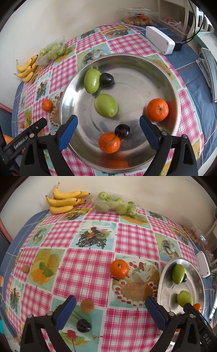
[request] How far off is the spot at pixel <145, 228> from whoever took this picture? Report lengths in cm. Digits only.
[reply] 23.7
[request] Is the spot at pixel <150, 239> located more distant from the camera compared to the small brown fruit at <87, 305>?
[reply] Yes
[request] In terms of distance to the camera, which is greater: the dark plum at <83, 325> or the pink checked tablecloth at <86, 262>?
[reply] pink checked tablecloth
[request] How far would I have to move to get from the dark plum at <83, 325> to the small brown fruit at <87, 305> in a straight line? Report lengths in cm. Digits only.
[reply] 3.8
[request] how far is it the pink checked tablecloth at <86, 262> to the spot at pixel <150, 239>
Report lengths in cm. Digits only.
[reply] 19.7
